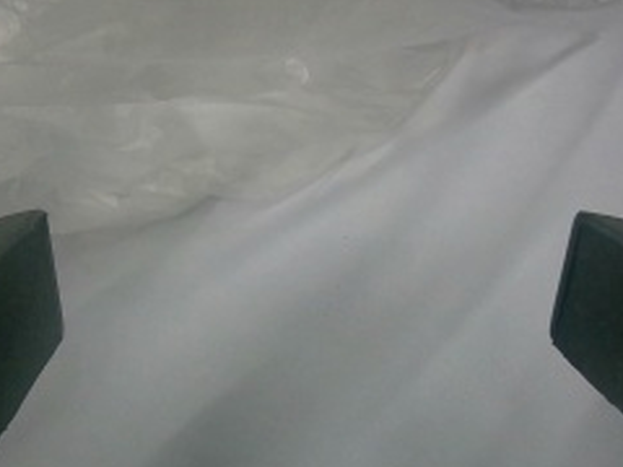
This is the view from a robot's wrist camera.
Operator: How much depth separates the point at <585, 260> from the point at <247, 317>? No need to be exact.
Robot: ~55mm
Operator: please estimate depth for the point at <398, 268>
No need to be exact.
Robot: ~146mm
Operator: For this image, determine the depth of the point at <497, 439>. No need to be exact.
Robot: ~117mm
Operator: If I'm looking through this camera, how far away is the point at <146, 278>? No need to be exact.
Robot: ~143mm
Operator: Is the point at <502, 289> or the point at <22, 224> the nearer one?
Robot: the point at <22, 224>
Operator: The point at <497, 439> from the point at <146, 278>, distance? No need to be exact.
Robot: ~90mm
